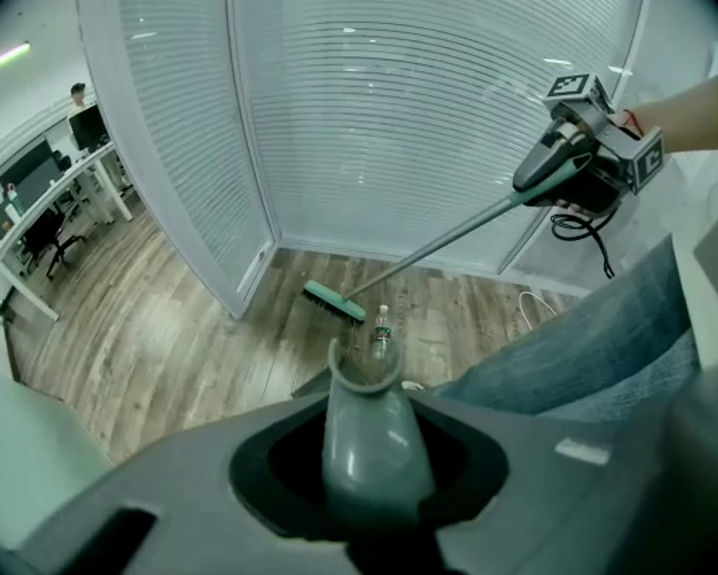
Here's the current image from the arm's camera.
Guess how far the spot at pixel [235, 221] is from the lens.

Around 0.71 meters.

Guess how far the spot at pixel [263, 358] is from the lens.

Around 0.71 meters.

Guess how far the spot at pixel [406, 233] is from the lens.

Around 0.95 meters.

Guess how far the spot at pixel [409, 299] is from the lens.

Around 0.92 meters.

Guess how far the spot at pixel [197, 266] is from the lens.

Around 0.54 meters.

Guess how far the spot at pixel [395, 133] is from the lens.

Around 0.59 meters.

